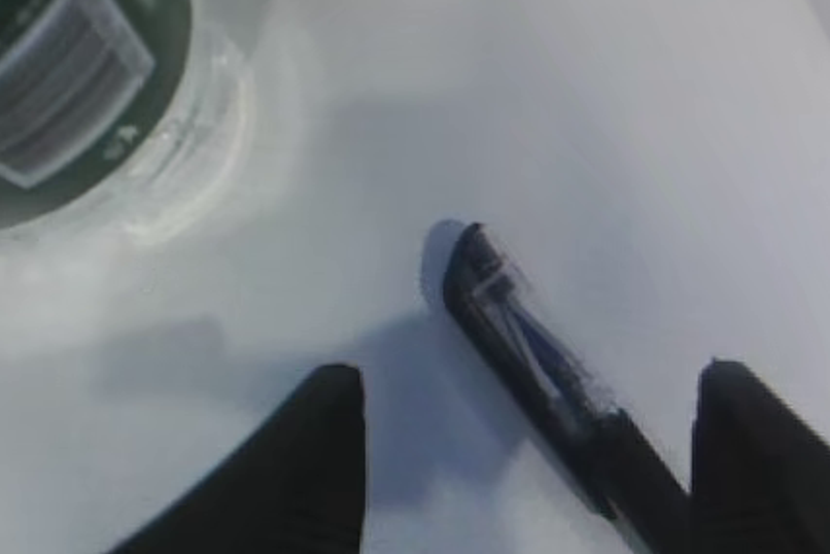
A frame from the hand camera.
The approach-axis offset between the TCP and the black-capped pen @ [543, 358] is 3.4 cm.
